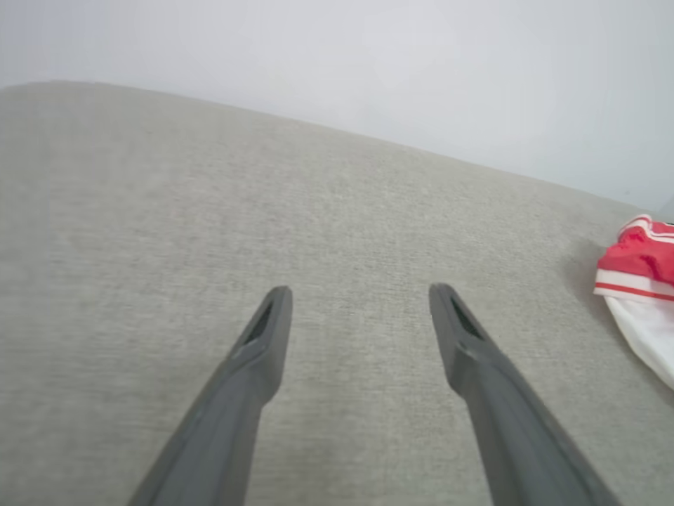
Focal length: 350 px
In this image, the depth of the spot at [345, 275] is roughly 0.212 m.
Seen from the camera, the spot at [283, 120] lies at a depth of 0.351 m.
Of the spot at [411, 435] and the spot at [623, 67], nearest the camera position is the spot at [411, 435].
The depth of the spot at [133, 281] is 0.186 m.
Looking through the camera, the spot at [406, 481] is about 0.145 m away.
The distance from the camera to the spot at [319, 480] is 0.141 m.
